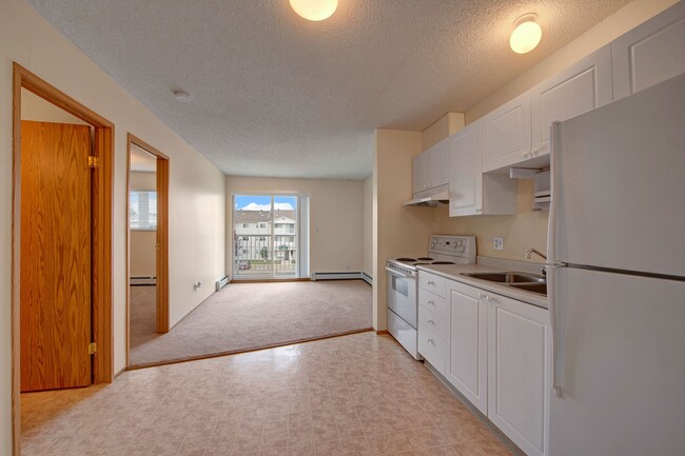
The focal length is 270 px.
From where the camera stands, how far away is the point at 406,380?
7.50 feet

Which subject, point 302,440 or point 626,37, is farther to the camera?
point 302,440

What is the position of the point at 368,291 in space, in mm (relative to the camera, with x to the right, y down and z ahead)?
(523, 1280, 5543)

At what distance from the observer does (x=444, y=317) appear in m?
2.15

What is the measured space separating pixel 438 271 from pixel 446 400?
95 centimetres

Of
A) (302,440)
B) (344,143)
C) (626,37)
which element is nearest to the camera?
(626,37)

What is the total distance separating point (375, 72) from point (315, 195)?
15.0 ft

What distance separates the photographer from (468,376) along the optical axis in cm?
186

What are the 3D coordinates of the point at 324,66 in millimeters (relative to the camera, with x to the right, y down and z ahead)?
(-141, -1232, 2092)

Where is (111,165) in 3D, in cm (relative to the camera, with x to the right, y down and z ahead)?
(-187, -50, 221)

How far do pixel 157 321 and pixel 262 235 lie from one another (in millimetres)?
3564

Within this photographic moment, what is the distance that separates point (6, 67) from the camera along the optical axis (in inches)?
54.5

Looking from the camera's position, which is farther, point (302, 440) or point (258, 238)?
point (258, 238)

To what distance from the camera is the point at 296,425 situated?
5.74ft

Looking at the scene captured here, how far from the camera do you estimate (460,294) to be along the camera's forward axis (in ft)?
6.41

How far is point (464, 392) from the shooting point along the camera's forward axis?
1.90 m

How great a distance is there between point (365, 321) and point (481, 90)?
2.96 metres

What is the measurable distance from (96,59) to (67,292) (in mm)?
1753

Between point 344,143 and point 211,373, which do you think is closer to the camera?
point 211,373

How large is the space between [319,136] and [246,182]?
3.34m

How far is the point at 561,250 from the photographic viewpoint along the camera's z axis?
3.72ft

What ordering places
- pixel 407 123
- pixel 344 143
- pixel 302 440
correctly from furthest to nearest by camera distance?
pixel 344 143, pixel 407 123, pixel 302 440

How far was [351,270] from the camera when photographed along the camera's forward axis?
22.2 ft
